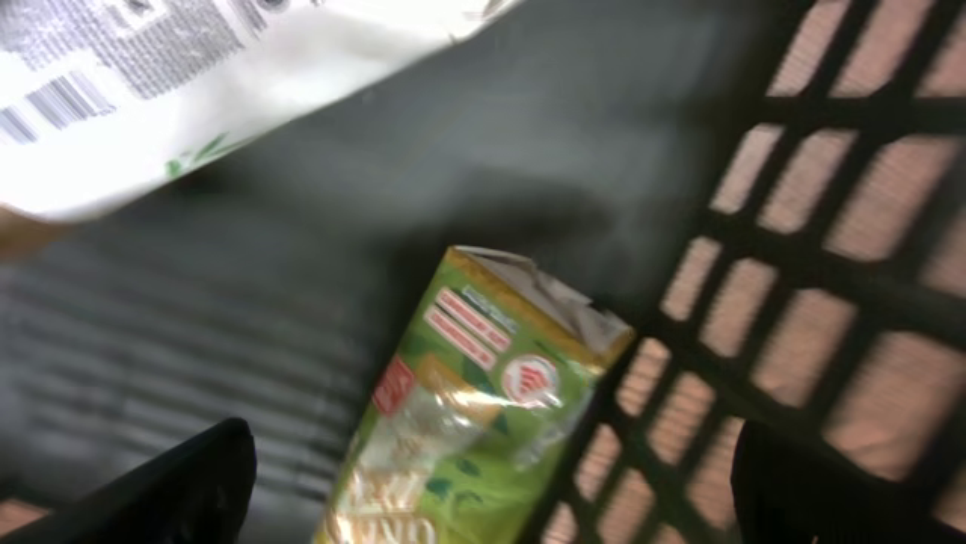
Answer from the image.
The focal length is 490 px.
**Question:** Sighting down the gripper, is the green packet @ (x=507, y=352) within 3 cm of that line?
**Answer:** Yes

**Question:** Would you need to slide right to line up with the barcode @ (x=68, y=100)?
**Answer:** No

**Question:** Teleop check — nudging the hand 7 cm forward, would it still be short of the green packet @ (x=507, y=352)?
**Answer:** No

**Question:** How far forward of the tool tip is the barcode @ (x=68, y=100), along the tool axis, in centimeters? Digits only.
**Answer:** 6

